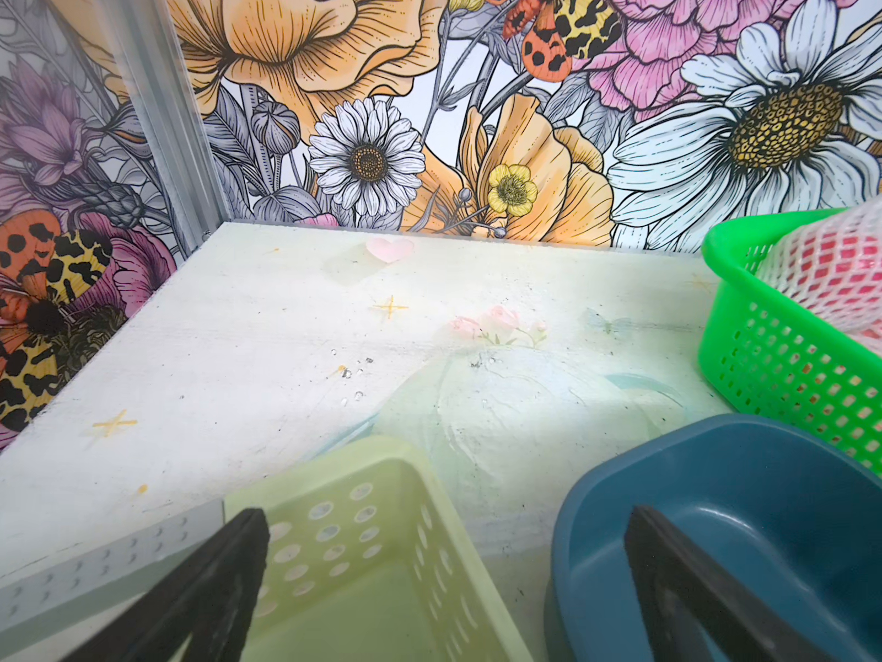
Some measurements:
(1) What vertical offset, in the gripper frame, lies between the blue tub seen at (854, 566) and the gripper's approach axis? [inches] Number only. Positive means down.
Solution: 3.2
(2) The blue tub — how far ahead of the fingertips along the approach axis? [inches] Number only.
Solution: 1.6
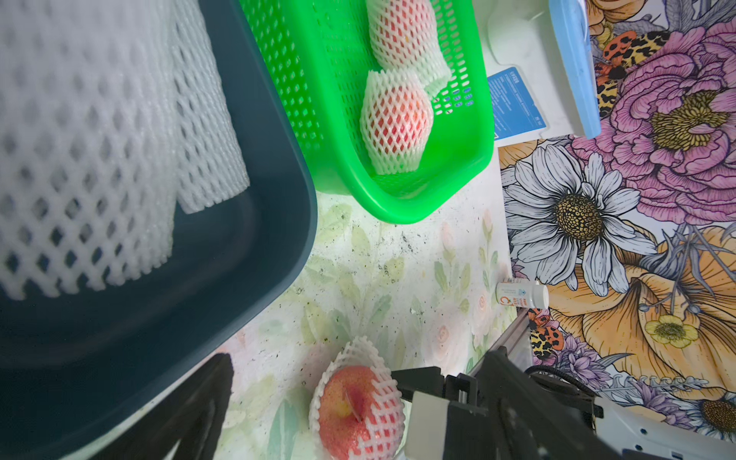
(3) What vertical offset, in the gripper frame, lies between the small glossy red apple seen at (349, 398) and the gripper's approach axis? [inches] Number only. Use signs: + is down.
Solution: 3.8
(4) The small glossy red apple seen at (349, 398) — how far ahead of the fingertips along the approach axis? [inches] Number only.
Solution: 1.9
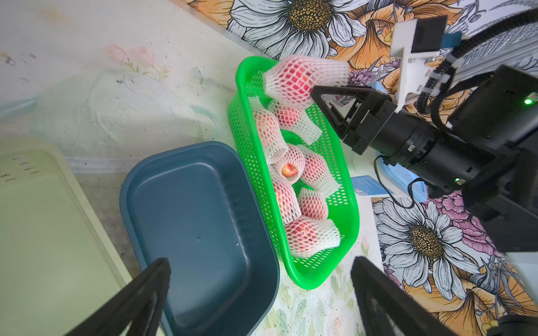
(5) What vertical offset, in the gripper frame, lies between the basket seen at (311, 271) and the gripper's approach axis? [inches] Number only. Count down as positive.
Solution: 8.1
(6) The basket seen at (311, 271) — how far ahead of the fingertips along the approach axis? [inches] Number only.
Solution: 5.5
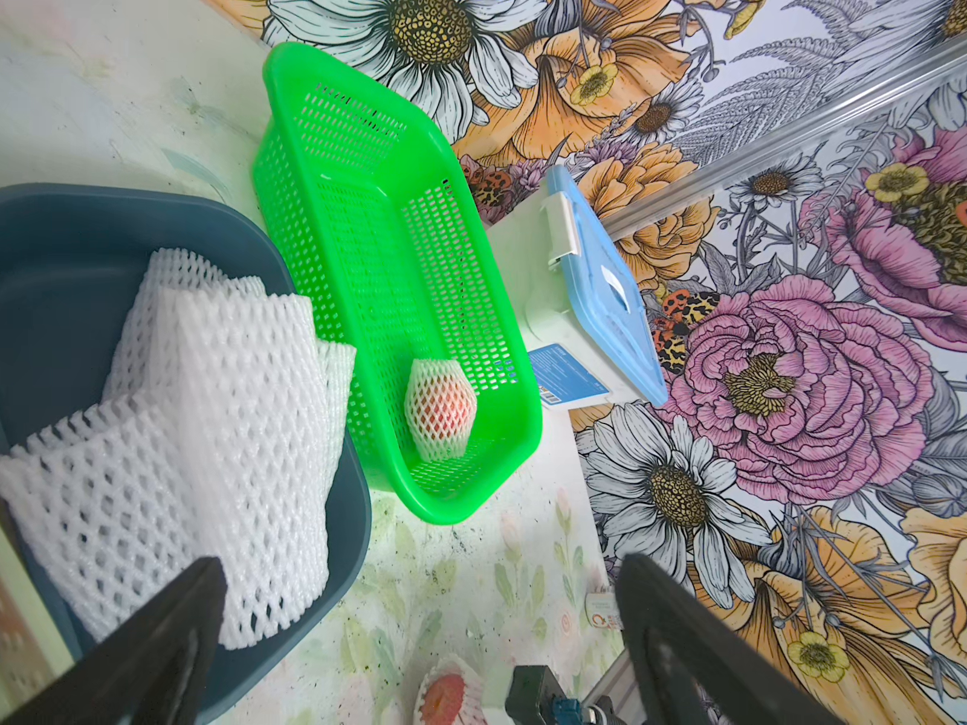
(7) What vertical offset, in the gripper frame, lies between the dark blue bin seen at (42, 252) and the gripper's approach axis? [inches] Number only. Use signs: + is down.
Solution: -1.3
(8) The dark blue bin — how far ahead of the fingertips along the approach axis? [inches] Number only.
Solution: 6.2
